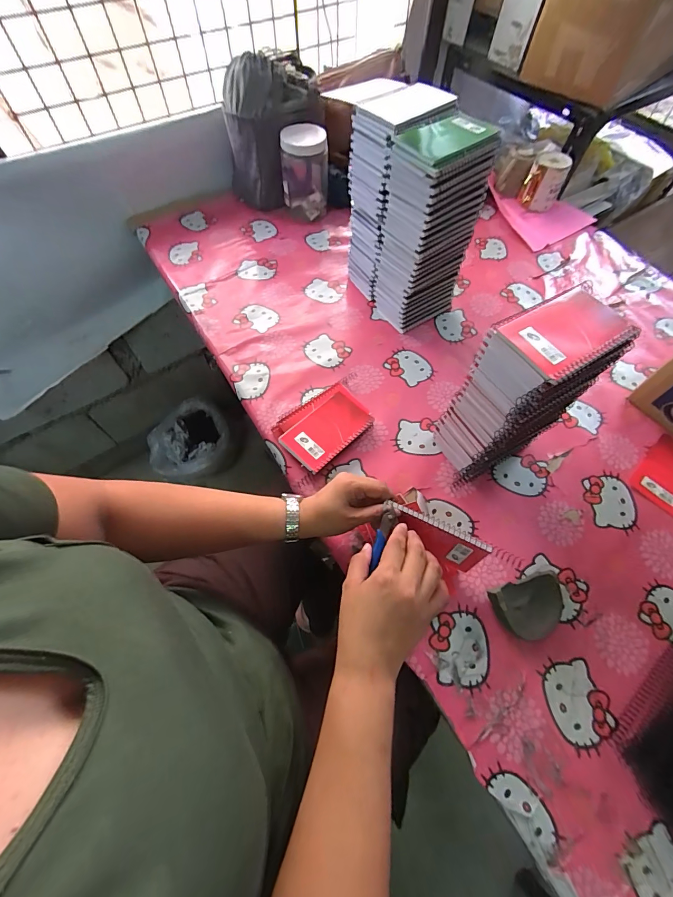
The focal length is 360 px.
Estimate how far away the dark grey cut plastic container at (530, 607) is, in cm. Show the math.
Edge pixels: (493, 611), (561, 591)
Actual span: about 9.1 cm
Span in the image = sqrt((561 - 493)^2 + (611 - 591)^2) = 71 px
Depth = focal length * actual span / span in the image = 360 * 9.1 / 71 = 46.1 cm
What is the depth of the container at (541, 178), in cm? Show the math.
Edge pixels: (559, 151), (530, 212)
Actual span: about 16.0 cm
Span in the image = sqrt((559 - 530)^2 + (212 - 151)^2) = 68 px
Depth = focal length * actual span / span in the image = 360 * 16.0 / 68 = 84.7 cm
